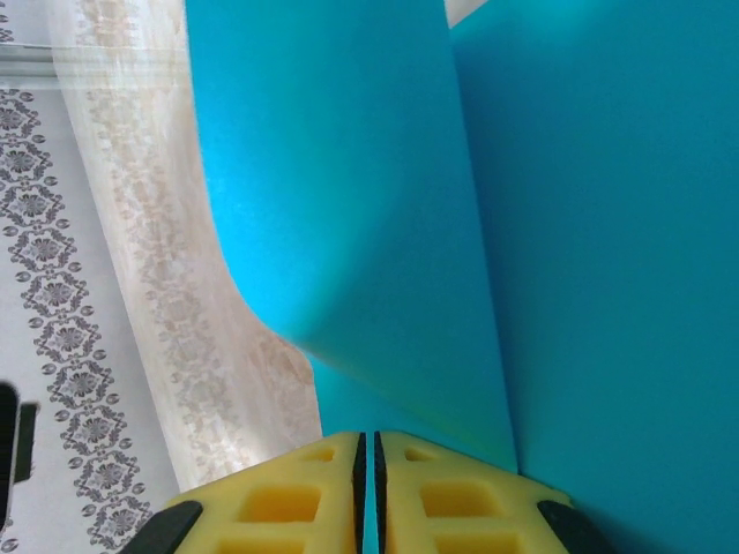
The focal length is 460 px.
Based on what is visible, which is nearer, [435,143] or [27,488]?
[435,143]

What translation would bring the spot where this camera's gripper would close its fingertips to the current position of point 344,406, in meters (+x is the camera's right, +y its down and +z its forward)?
(-0.006, -0.007, 0.011)

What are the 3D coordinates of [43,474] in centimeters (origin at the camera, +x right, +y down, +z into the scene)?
(-38.5, 22.7, 52.9)

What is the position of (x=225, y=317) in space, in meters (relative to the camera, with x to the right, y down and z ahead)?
(-0.061, 0.015, 0.193)

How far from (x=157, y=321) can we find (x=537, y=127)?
0.36 m

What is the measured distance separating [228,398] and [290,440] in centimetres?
7.6

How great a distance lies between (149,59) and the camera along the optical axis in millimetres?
194

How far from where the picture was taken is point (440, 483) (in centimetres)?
6.9

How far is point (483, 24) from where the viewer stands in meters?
0.06

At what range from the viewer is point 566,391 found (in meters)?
0.06

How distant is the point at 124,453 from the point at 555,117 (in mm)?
659

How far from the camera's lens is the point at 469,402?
0.07 metres

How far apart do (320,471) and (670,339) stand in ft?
0.17

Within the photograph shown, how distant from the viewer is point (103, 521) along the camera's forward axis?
54.8 cm

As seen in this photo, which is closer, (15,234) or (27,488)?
(27,488)

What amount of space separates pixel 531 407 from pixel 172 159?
190 millimetres

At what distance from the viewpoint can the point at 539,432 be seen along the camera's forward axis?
67mm

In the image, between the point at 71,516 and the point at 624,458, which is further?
the point at 71,516

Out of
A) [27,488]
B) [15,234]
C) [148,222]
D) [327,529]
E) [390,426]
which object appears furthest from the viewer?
[15,234]

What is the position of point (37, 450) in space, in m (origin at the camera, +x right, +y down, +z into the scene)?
(-0.392, 0.199, 0.531)

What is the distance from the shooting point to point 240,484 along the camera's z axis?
6.8 cm

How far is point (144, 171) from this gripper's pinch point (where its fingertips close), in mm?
233

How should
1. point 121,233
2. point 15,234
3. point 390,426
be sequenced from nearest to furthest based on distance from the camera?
point 390,426
point 121,233
point 15,234

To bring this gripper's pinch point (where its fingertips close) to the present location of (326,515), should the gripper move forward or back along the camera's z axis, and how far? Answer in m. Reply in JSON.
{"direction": "back", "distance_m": 0.033}

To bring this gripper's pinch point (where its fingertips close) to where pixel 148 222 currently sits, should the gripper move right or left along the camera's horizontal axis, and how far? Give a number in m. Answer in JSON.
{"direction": "left", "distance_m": 0.142}

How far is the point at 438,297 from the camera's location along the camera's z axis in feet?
0.23

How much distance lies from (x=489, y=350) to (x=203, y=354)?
0.680 feet
